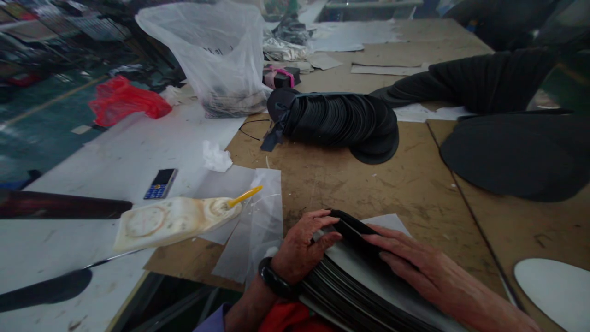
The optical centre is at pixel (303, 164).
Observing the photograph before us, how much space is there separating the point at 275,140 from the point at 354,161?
29.3cm

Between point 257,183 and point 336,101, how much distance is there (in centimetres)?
39.8

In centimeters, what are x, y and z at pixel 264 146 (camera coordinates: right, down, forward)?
(-13.9, -8.3, 50.9)

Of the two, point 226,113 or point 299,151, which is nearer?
point 299,151

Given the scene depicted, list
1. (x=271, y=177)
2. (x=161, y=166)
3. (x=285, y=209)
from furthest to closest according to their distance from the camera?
(x=161, y=166) → (x=271, y=177) → (x=285, y=209)

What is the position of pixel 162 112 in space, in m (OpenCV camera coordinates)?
(-0.638, -0.309, 0.646)

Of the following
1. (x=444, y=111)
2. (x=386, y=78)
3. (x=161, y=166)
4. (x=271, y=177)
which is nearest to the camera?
(x=271, y=177)

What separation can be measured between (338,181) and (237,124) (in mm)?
506

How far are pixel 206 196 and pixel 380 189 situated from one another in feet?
1.658

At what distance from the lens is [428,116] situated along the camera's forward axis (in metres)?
0.555

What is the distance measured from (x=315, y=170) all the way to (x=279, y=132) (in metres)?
0.209

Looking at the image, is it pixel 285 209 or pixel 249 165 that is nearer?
pixel 285 209

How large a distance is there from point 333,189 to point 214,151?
37.5cm

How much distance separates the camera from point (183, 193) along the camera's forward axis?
0.440 metres

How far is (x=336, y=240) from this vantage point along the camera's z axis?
216 millimetres

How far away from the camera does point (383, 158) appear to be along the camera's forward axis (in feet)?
1.493

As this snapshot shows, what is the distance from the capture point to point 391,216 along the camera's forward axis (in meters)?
0.363

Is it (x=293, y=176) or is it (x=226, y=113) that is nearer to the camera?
(x=293, y=176)

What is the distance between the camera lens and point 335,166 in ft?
1.491

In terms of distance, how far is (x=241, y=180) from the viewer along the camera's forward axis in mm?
445

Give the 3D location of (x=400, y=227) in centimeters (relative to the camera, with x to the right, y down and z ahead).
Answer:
(23.5, 20.4, 34.9)

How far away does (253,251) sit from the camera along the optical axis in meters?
0.334

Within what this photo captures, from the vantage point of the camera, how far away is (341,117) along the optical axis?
0.399 meters
